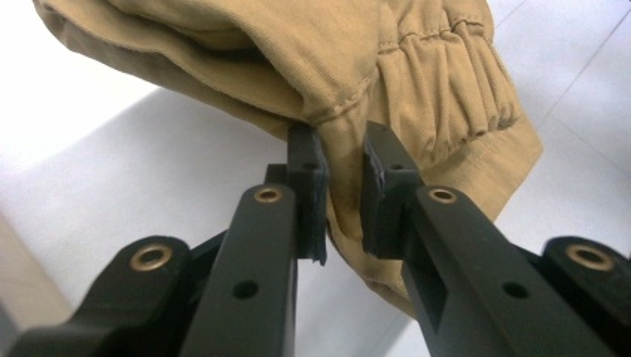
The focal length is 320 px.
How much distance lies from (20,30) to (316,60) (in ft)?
0.903

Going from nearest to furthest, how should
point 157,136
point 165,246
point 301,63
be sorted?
1. point 165,246
2. point 301,63
3. point 157,136

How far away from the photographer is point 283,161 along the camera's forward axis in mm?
229

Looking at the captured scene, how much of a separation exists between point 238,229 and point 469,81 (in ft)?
0.393

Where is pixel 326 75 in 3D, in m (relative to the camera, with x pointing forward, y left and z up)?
(0.095, -0.004, 0.030)

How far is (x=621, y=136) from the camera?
0.294 m

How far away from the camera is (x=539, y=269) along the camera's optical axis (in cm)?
6.3

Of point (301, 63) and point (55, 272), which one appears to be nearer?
point (301, 63)

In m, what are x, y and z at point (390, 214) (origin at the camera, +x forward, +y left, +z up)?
(0.082, -0.019, -0.009)

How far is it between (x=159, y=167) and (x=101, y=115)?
0.058 m

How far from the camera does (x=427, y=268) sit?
7.3 cm

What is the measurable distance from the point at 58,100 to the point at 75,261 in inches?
4.56

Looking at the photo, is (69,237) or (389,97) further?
(69,237)

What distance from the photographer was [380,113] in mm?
125

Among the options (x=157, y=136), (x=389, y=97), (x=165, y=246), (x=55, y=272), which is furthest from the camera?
(x=157, y=136)

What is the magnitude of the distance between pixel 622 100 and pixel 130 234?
1.455 ft

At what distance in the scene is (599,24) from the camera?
0.357 m

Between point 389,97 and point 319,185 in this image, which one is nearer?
point 319,185

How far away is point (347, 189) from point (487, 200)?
86 mm

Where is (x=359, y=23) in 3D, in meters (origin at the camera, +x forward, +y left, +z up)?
(0.106, -0.015, 0.051)

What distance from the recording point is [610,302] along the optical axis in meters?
0.050

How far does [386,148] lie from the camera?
0.092 metres

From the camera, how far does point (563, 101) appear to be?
0.982ft
